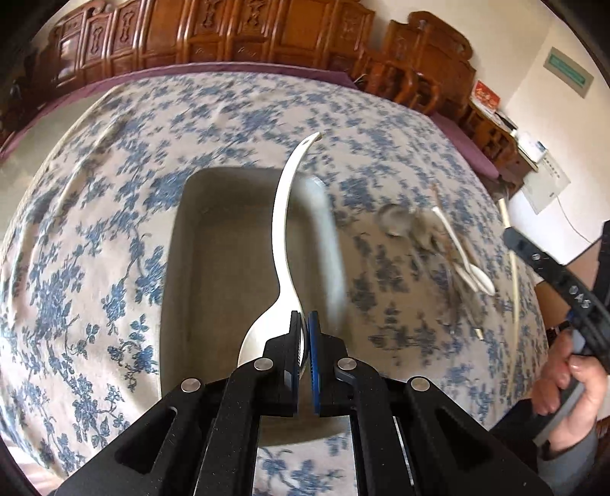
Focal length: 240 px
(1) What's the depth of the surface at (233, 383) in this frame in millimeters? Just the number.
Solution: 64
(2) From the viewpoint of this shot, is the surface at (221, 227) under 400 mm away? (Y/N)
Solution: Y
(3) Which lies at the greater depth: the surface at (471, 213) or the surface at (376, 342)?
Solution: surface at (471, 213)
